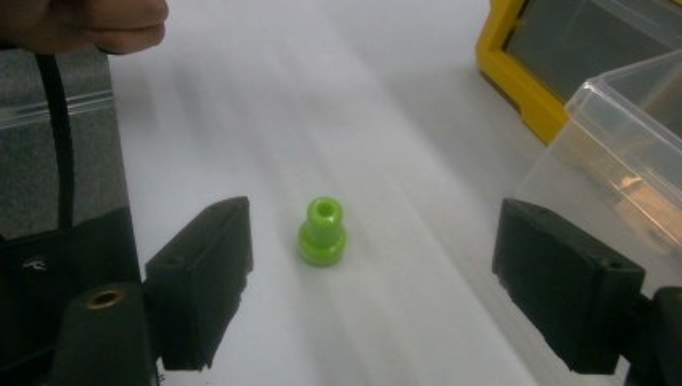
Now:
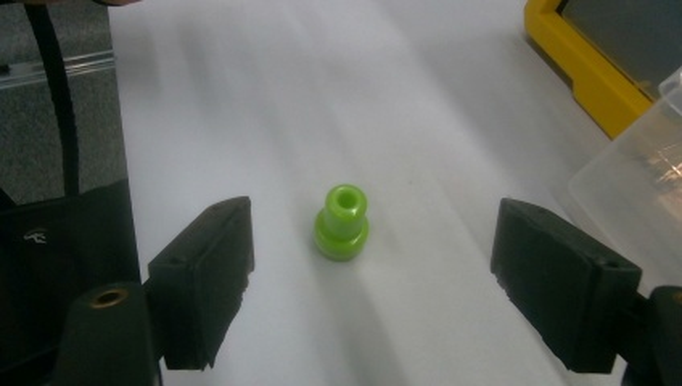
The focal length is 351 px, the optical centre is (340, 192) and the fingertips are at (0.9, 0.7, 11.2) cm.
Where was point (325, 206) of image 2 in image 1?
[307, 218]
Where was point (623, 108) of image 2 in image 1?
[558, 125]
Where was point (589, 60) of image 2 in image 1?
[531, 88]
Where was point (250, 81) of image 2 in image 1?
[237, 113]
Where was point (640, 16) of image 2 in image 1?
[566, 53]
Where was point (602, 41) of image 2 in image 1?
[540, 72]
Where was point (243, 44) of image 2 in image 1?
[231, 82]
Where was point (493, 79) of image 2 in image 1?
[451, 107]
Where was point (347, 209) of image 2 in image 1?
[325, 217]
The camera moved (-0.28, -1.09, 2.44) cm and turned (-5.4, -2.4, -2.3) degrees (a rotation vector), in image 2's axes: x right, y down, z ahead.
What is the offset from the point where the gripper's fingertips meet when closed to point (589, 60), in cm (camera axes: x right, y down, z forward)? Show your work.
Match in image 1: (531, 88)
Lens distortion: small
Corrected for the turn = (531, 88) rotated by (5.4, 2.4, 2.3) degrees = (562, 56)
Shift in x = 562 - 589 = -27 px
Pixels from centre = 562 - 340 = 222 px
Depth = (focal length · move right - pixels from centre · move ahead) / shift = (351 · (-0.28) - 222 · 2.44) / (-27) = (-98.28 - 541.68) / (-27) = -639.96 / (-27) = 23.7 cm
Right of the camera ≈ 17.0 cm
Down from the camera ≈ -9.1 cm
Offset = (right, down, depth) - fingertips = (17.0, -9.1, 23.7) - (0.9, 0.7, 11.2) = (16.1, -9.8, 12.5) cm
Between the fingers? no
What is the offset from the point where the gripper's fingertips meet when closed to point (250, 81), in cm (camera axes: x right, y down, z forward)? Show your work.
Match in image 1: (237, 113)
Lens distortion: small
Corrected for the turn = (237, 113) rotated by (5.4, 2.4, 2.3) degrees = (254, 75)
Shift in y = 75 - 81 = -6 px, too small to triangulate
Depth by eye ≈ 22.7 cm
Right of the camera = (x - centre x) · depth / focal length = (250 - 340) · 22.7 / 351 = -5.8 cm
Down from the camera = (y - centre y) · depth / focal length = (81 - 192) · 22.7 / 351 = -7.2 cm
Offset = (right, down, depth) - fingertips = (-5.8, -7.2, 22.7) - (0.9, 0.7, 11.2) = (-6.7, -7.9, 11.5) cm
Between the fingers? no
